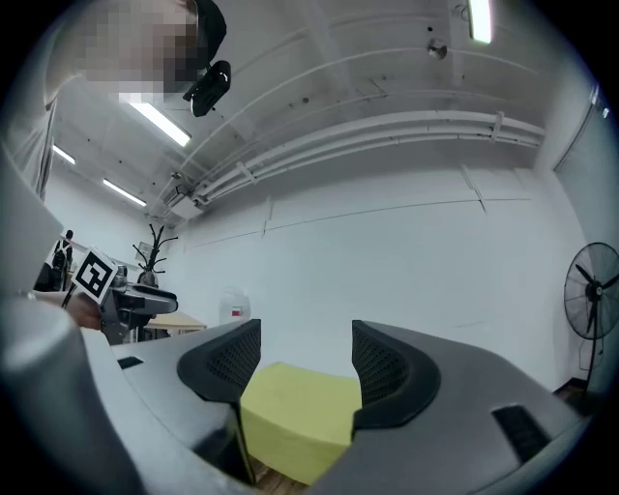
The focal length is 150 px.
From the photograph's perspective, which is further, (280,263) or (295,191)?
(295,191)

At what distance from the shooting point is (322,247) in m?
1.426

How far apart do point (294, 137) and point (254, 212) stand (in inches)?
51.32

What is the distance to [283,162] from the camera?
1.502m

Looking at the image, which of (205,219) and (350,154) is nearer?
(350,154)

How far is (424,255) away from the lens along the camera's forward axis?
1.019 meters

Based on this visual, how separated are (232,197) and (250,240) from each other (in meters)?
1.293

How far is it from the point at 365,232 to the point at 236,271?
1625 millimetres

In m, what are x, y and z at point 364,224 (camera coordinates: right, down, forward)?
(0.524, -0.217, 1.330)

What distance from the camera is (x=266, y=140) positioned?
1.871m

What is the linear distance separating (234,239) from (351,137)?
6.544 ft

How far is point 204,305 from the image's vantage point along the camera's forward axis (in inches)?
73.14

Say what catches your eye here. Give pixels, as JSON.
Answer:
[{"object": "cloth", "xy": [295, 411]}]

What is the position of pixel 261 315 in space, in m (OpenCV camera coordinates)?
(-0.501, 0.722, 1.429)

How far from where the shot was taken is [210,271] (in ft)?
6.772

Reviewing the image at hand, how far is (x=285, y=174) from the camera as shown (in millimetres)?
2124

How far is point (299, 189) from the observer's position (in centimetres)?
186.7

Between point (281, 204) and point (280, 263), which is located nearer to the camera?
point (280, 263)
